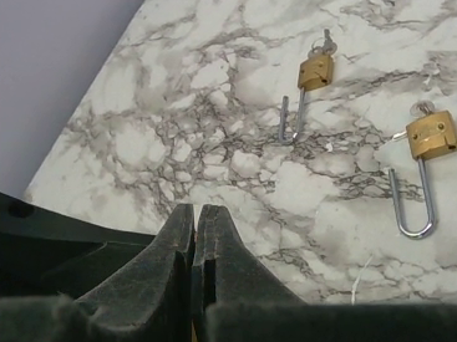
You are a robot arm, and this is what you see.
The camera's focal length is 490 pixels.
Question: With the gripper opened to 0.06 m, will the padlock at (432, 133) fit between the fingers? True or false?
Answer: True.

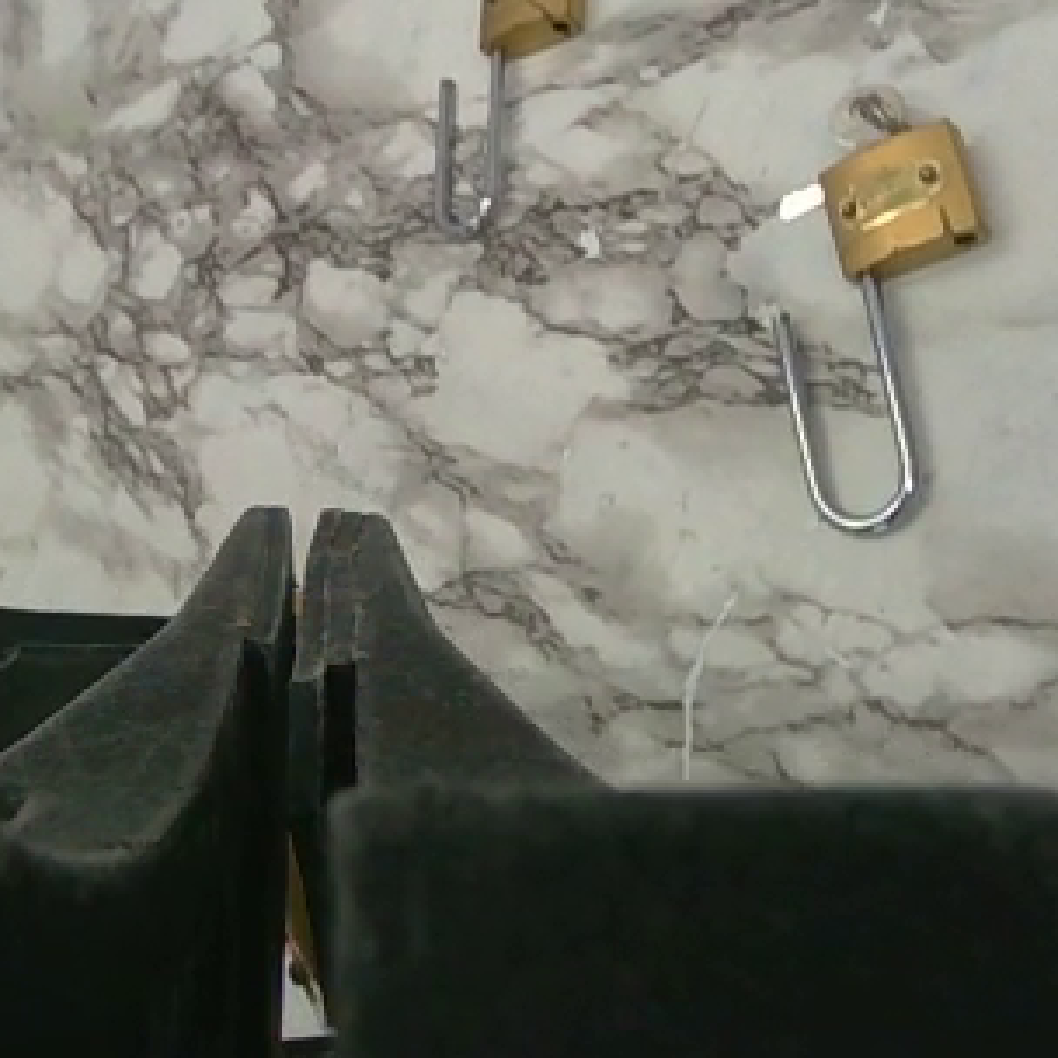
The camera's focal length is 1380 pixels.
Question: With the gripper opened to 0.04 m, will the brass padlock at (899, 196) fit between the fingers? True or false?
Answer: True.

